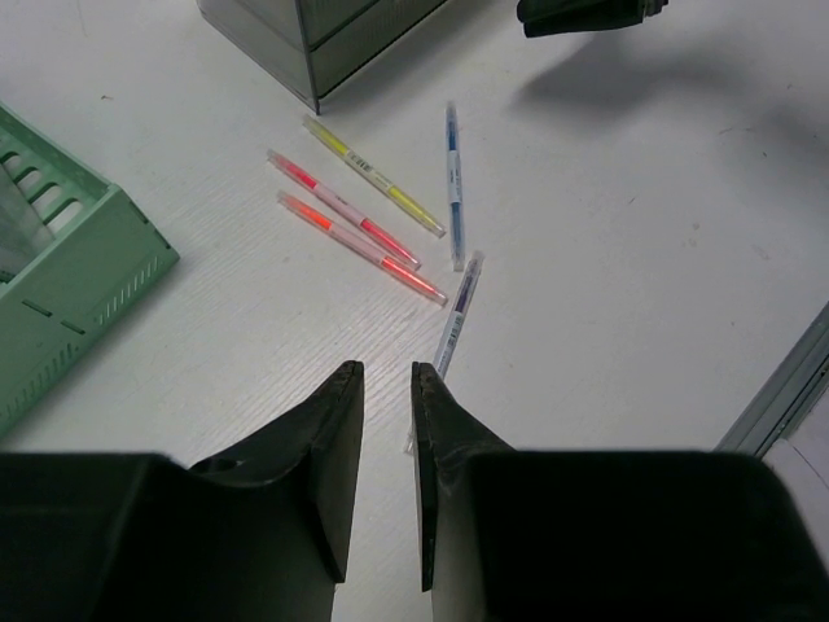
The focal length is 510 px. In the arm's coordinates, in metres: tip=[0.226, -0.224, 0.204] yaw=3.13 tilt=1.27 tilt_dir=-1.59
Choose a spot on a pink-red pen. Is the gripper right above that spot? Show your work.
Pink-red pen: pixel (327, 195)
Going straight down, the gripper lands at: (383, 455)
Offset right in the image ≈ -0.048 m
Offset up in the image ≈ 0.192 m
Image right, in the arm's axes = (cos(yaw), sin(yaw)) = (cos(3.13), sin(3.13)) = (-1.000, 0.012)
Image up, in the arm's axes = (-sin(yaw), cos(yaw)) = (-0.012, -1.000)
Move = offset right * image right + offset up * image up = -0.048 * (-1.000, 0.012) + 0.192 * (-0.012, -1.000) = (0.046, -0.193) m
Goal = tip + move = (0.226, -0.224) + (0.046, -0.193) = (0.272, -0.417) m
Distance to move = sqrt(0.046^2 + (-0.193)^2) = 0.198 m
Lined up (within 0.02 m)? 0.198 >= 0.02, so no
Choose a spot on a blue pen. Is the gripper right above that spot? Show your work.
Blue pen: pixel (454, 149)
Going straight down, the gripper lands at: (383, 455)
Offset right in the image ≈ 0.051 m
Offset up in the image ≈ 0.239 m
Image right, in the arm's axes = (cos(yaw), sin(yaw)) = (cos(3.13), sin(3.13)) = (-1.000, 0.012)
Image up, in the arm's axes = (-sin(yaw), cos(yaw)) = (-0.012, -1.000)
Move = offset right * image right + offset up * image up = 0.051 * (-1.000, 0.012) + 0.239 * (-0.012, -1.000) = (-0.054, -0.238) m
Goal = tip + move = (0.226, -0.224) + (-0.054, -0.238) = (0.172, -0.462) m
Distance to move = sqrt((-0.054)^2 + (-0.238)^2) = 0.244 m
Lined up (within 0.02 m)? 0.244 >= 0.02, so no
